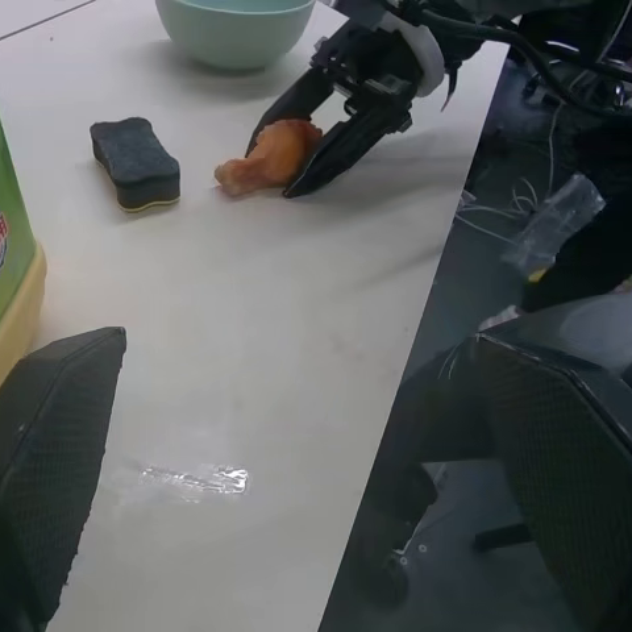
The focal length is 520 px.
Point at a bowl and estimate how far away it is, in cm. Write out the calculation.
Pixel: (262, 32)
Edge pixels: (169, 34), (300, 34)
Size in pixels = 300 - 169 = 131 px
Real size ≈ 9.7 cm
Depth = focal length × real size / size in pixels = 520 × 9.7 / 131 = 38.5 cm
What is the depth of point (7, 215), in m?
0.168
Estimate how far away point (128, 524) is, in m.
0.191
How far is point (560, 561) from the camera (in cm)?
7.0
